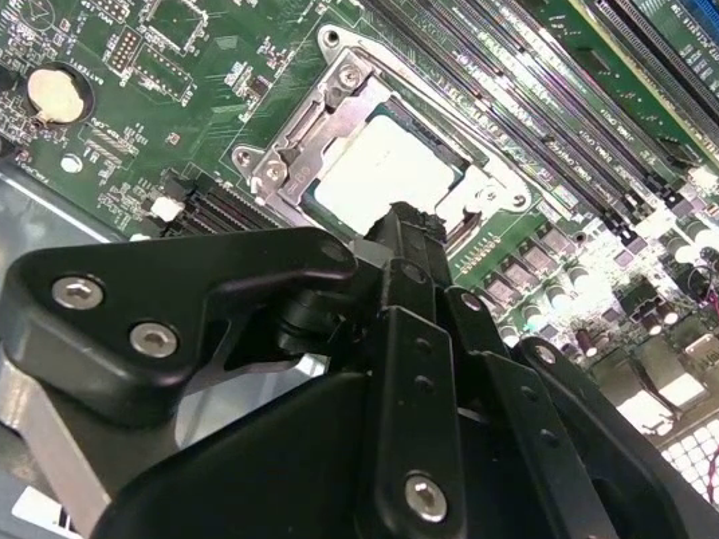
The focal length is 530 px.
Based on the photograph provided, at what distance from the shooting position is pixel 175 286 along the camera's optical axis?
3.20 inches

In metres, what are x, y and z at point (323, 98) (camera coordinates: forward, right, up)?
(0.189, -0.013, 0.061)

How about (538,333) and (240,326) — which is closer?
(240,326)

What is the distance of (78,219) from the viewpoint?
22.0 cm

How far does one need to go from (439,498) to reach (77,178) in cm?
20.6

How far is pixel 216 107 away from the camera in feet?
0.650

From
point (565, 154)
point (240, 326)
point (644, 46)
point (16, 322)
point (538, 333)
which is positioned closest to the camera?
point (16, 322)

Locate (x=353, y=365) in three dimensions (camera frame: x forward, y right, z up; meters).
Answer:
(0.099, -0.001, -0.018)

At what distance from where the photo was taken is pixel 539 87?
187 millimetres

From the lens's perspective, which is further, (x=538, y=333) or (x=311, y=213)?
(x=538, y=333)

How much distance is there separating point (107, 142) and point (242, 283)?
150mm

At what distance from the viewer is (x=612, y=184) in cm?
20.2

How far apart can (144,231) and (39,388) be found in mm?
147

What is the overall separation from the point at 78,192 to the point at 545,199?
18.9 centimetres

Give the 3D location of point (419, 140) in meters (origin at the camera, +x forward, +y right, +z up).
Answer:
(0.194, 0.022, 0.047)

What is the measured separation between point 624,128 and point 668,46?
0.101 feet

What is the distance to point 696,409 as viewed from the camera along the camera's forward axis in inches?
8.77

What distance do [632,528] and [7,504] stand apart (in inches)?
5.72

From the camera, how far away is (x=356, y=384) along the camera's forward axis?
0.280 feet

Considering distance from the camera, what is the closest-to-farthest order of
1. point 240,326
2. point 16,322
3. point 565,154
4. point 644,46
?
point 16,322, point 240,326, point 644,46, point 565,154

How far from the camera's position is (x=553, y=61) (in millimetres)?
181

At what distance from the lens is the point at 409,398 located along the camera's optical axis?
78mm
